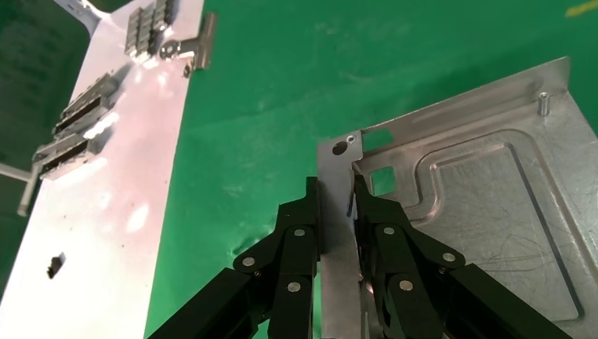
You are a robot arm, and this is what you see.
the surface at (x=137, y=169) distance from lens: 20.7 inches.
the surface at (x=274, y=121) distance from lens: 11.6 inches.
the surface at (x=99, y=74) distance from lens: 28.2 inches.
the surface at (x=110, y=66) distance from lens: 28.0 inches.
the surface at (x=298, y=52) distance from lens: 12.5 inches.
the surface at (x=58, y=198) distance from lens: 23.4 inches.
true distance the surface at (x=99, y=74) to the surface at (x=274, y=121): 23.4 inches.
